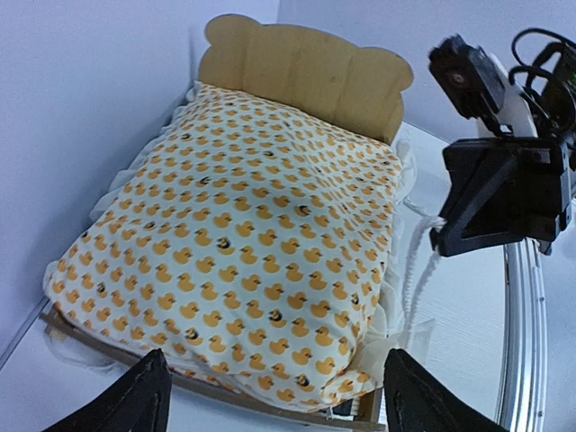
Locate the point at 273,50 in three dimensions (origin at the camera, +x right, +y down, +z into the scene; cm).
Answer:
(-1.0, -26.7, 46.7)

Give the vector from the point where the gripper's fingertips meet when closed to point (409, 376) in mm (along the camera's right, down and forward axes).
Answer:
(37, -5, -19)

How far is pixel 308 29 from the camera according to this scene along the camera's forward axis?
16.75 inches

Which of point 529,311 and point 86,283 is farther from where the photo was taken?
point 529,311

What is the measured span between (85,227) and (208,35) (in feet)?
1.267

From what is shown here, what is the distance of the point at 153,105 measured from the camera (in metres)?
0.476

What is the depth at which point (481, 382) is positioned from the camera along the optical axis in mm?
367

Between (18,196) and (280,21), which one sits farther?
(280,21)

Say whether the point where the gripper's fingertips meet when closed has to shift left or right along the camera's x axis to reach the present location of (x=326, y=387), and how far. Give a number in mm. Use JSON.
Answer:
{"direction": "right", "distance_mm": 40}

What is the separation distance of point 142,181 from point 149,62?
22.1 cm

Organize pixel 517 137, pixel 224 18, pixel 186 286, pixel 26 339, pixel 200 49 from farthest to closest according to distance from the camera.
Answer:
pixel 200 49
pixel 224 18
pixel 26 339
pixel 186 286
pixel 517 137

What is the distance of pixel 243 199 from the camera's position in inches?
11.40

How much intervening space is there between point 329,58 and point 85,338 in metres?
0.510

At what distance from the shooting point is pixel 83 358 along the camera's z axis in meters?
0.324

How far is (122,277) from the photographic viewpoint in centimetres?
26.2

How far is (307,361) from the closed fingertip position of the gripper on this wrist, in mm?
157

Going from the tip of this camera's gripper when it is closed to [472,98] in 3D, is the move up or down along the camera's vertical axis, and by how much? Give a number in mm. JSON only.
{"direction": "up", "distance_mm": 126}

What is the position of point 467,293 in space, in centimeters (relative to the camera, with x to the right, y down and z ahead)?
(34.0, 15.0, 47.0)

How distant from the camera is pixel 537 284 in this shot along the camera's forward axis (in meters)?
0.483

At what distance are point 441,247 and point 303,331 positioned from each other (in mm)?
136

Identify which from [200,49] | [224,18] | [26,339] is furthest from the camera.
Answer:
[200,49]

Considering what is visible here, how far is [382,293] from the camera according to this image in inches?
13.06

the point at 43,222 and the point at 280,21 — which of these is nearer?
the point at 43,222

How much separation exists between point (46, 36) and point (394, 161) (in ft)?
1.690

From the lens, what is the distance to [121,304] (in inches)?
10.07

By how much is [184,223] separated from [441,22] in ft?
2.464

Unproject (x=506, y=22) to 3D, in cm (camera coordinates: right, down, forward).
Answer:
(54.8, -45.3, 50.2)
